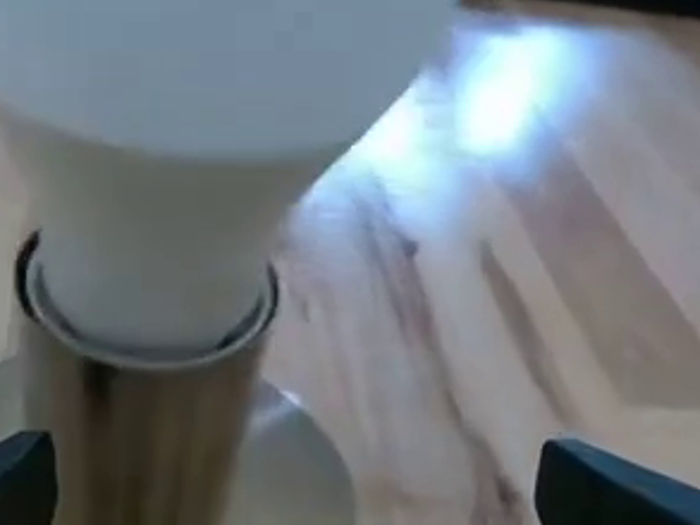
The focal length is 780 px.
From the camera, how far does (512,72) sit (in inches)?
18.71

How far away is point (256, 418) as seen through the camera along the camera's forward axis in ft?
0.678

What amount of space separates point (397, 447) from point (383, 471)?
0.41 inches

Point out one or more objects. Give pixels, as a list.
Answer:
- socket [127, 492]

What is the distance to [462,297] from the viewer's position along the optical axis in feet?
0.936

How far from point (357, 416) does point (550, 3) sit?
0.445m

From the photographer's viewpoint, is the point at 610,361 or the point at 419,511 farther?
the point at 610,361

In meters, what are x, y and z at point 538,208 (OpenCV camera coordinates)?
(0.078, -0.022, 0.354)

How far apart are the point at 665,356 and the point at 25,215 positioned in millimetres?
227

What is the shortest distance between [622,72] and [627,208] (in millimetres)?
169

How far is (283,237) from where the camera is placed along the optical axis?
28.7cm

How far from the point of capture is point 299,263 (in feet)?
0.909

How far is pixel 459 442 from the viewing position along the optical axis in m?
0.225

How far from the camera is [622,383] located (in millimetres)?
266

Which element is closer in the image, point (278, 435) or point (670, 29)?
point (278, 435)

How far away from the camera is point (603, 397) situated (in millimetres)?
257

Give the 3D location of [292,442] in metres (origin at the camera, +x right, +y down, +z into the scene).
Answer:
(-0.016, 0.048, 0.204)

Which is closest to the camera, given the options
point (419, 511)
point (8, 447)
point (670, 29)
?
point (8, 447)
